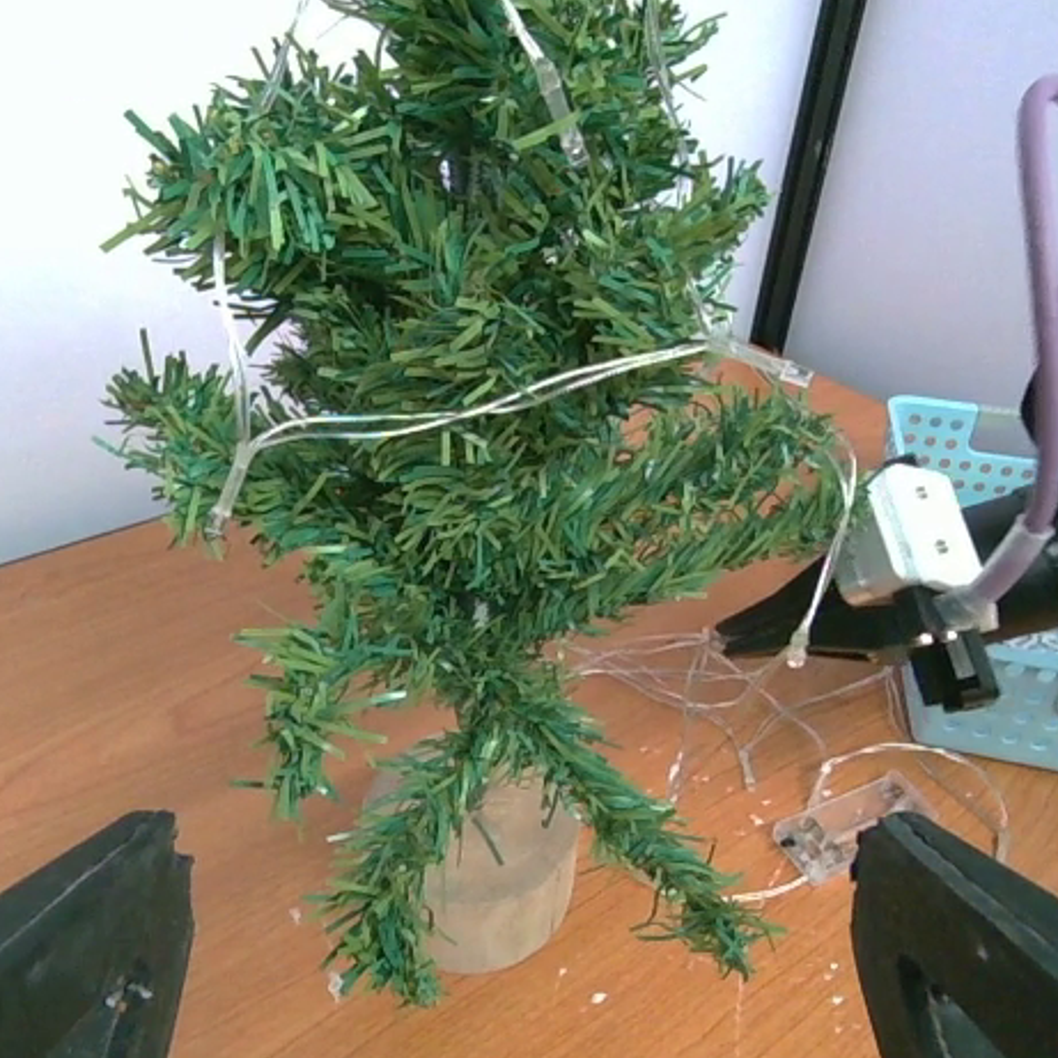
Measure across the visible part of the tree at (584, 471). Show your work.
Real size: about 16.1 cm
Endpoints: (272, 559), (809, 409)
Size in pixels = sqrt((809 - 272)^2 + (559 - 409)^2) = 558 px
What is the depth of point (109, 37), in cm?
49.9
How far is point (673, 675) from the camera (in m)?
0.529
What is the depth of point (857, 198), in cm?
87.9
